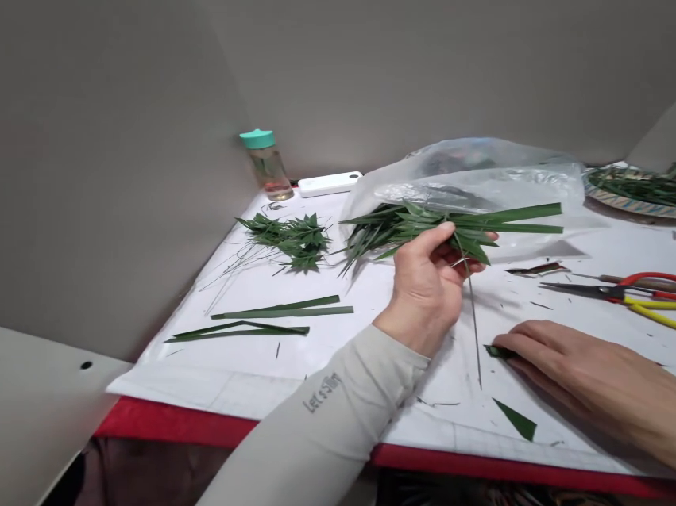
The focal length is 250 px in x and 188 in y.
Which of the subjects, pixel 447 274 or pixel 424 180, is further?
pixel 424 180

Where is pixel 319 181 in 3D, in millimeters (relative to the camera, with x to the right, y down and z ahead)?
(-42, -217, 553)

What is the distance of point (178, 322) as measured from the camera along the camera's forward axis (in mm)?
318

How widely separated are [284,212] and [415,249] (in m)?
0.37

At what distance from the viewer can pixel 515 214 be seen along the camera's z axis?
0.671 ft

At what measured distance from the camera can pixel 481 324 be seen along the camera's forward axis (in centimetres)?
27.8

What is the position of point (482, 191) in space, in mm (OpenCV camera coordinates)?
(184, -105, 309)

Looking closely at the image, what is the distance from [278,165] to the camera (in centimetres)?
51.2

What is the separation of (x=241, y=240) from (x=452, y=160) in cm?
38.7

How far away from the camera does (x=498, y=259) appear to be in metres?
0.34

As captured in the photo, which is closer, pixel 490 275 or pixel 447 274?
pixel 447 274

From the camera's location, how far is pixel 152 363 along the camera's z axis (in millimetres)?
277

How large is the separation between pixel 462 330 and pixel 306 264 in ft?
0.71

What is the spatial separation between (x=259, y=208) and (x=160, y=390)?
0.41 meters

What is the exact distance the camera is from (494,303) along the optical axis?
0.30 metres

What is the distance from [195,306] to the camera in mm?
335

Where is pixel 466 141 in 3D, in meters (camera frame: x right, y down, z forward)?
(0.222, -0.257, 0.412)

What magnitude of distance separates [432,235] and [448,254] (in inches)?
2.22

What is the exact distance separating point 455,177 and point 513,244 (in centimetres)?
14.6

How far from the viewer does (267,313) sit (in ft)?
1.04
